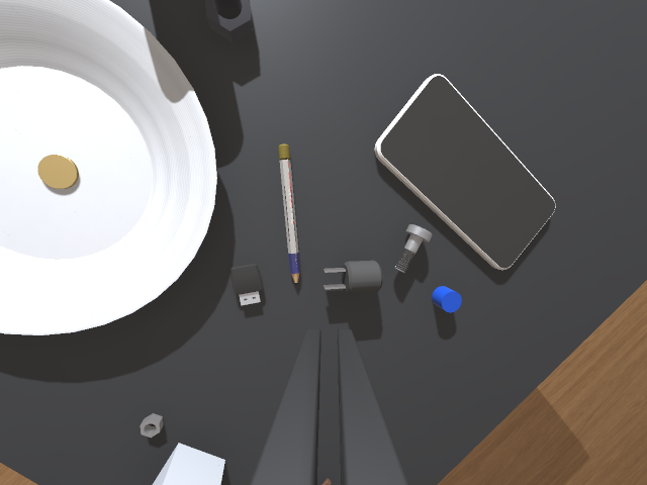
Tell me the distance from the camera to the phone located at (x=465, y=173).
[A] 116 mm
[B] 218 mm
[B] 218 mm
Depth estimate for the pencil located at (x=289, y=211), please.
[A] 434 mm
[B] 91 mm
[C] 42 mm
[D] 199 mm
[D] 199 mm
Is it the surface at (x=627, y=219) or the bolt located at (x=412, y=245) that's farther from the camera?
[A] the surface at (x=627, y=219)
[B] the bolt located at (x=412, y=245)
[A] the surface at (x=627, y=219)
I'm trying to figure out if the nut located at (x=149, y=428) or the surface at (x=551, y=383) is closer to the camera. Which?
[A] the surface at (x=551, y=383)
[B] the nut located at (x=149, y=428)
[B] the nut located at (x=149, y=428)
